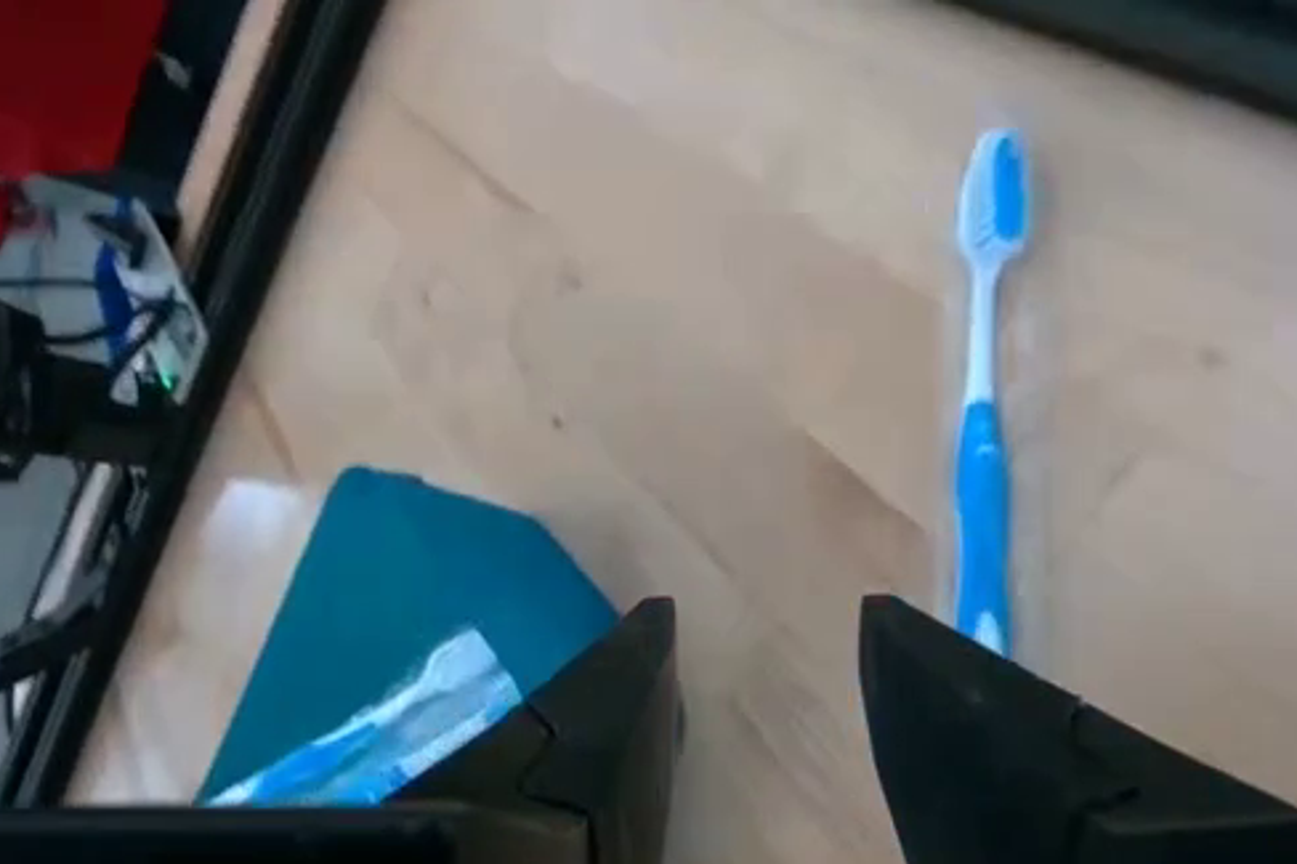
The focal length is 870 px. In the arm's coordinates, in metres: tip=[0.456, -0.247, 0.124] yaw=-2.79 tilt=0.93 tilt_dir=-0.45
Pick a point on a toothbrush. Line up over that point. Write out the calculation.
Toothbrush: pixel (992, 198)
Spot straight below the gripper: (1072, 664)
Offset right in the image ~ -0.001 m
Offset up in the image ~ 0.106 m
Image right, in the arm's axes = (cos(yaw), sin(yaw)) = (cos(-2.79), sin(-2.79)) = (-0.939, -0.344)
Image up, in the arm's axes = (-sin(yaw), cos(yaw)) = (0.344, -0.939)
Move = offset right * image right + offset up * image up = -0.001 * (-0.939, -0.344) + 0.106 * (0.344, -0.939) = (0.037, -0.099) m
New position = tip + move = (0.456, -0.247) + (0.037, -0.099) = (0.493, -0.346) m
Distance to move = sqrt(0.037**2 + (-0.099)**2) = 0.106 m
Lined up before the move (within 0.02 m)? 0.106 >= 0.02, so no
